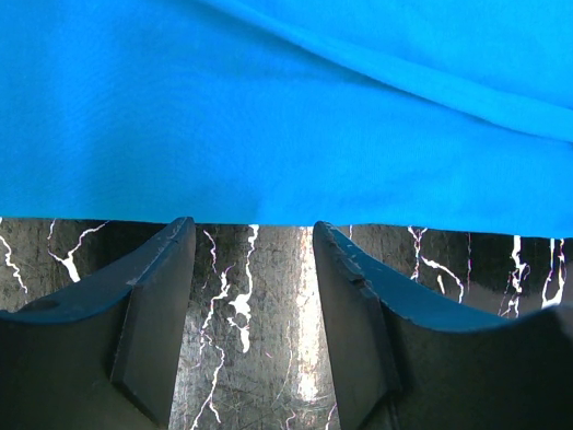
How far ahead, along the approach direction, is the blue cloth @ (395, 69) from the gripper fingers (centimetres)? Leave out the unit.
11.2
Tell me whether the blue cloth is left or right of the end effector.
right
